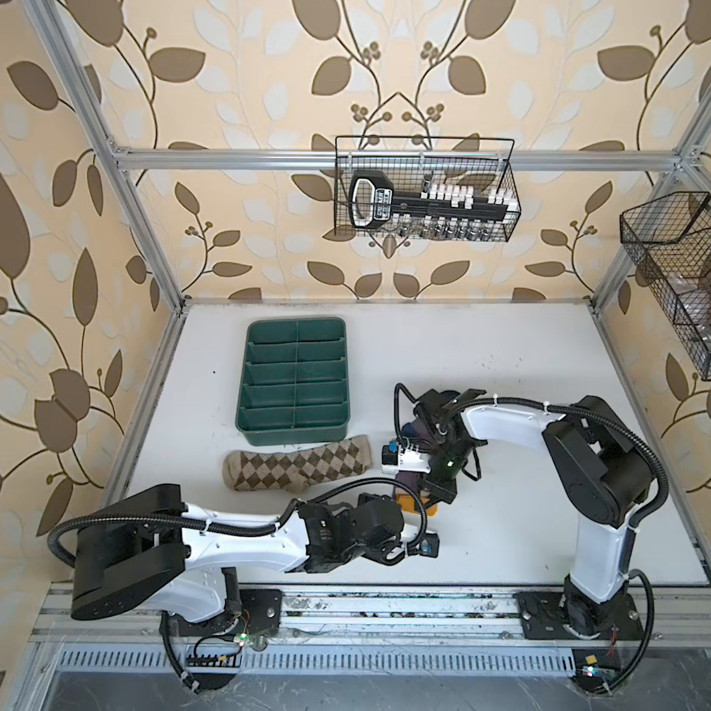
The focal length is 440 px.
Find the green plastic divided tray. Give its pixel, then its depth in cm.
(293, 388), 97.0 cm
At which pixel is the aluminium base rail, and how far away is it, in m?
(258, 631), 0.732 m
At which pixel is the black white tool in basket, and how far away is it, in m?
(374, 203), 0.851 m
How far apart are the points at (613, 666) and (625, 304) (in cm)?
82.3
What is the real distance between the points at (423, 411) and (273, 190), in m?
0.601
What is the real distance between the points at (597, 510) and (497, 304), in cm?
79.9
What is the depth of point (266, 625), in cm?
73.7
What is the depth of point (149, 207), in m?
1.047
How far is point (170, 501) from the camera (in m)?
0.474
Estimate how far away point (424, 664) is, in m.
0.709
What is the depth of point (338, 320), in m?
1.077
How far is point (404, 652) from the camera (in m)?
0.716
